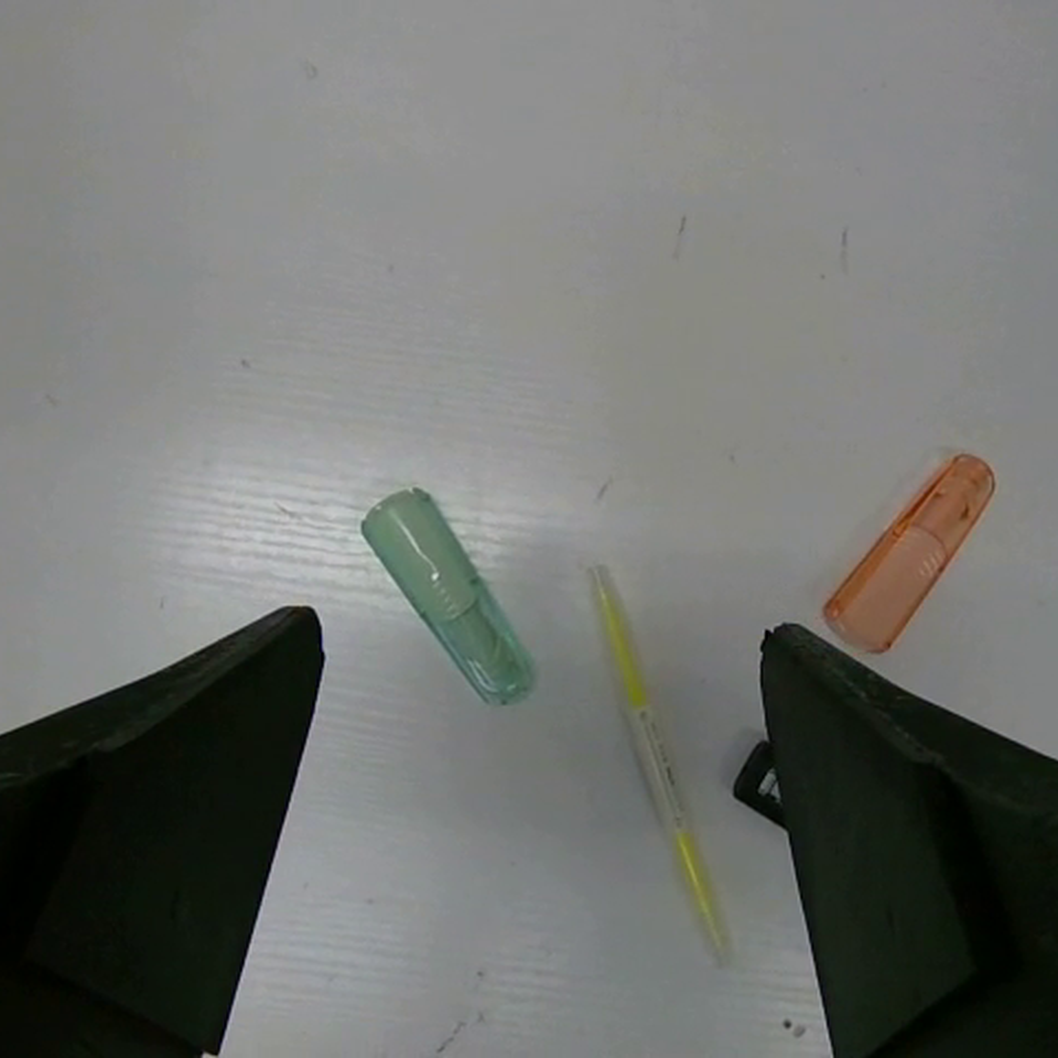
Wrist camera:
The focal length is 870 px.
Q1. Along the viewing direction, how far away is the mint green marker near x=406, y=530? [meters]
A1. About 0.307 m from the camera.

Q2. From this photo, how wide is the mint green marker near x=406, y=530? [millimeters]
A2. Best guess: 25 mm.

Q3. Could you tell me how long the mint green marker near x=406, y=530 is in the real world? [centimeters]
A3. Probably 8.5 cm.

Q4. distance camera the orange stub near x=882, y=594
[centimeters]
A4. Estimated at 31.8 cm.

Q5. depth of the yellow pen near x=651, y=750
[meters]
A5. Looks like 0.318 m.

